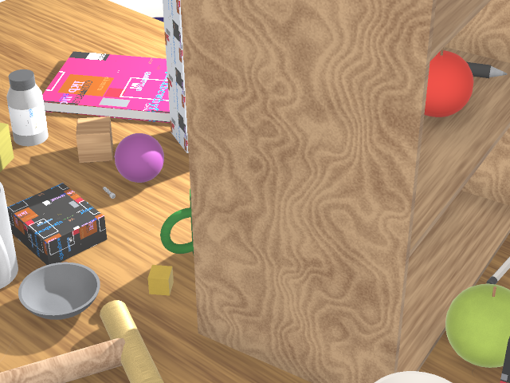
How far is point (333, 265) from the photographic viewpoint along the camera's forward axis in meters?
0.81

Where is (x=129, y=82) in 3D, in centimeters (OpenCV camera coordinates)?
(-16.6, -14.4, 131.9)

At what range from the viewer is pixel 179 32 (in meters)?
1.11

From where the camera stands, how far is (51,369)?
878mm

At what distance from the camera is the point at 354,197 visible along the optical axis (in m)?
0.76

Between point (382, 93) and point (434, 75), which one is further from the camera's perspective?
point (434, 75)

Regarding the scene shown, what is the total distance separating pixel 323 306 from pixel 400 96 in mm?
222

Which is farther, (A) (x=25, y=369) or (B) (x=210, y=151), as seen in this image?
(A) (x=25, y=369)

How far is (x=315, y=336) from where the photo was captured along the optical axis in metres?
0.86

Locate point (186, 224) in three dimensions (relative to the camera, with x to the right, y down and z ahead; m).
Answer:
(-0.074, 0.036, 1.089)

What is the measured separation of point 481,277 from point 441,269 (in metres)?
0.04

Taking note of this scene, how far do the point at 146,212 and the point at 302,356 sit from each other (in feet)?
0.99

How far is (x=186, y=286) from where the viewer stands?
100.5 cm

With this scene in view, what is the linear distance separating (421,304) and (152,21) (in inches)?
28.32

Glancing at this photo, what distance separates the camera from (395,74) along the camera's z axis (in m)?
0.68

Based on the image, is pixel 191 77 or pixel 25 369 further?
pixel 25 369

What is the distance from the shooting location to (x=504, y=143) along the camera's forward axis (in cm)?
106.7
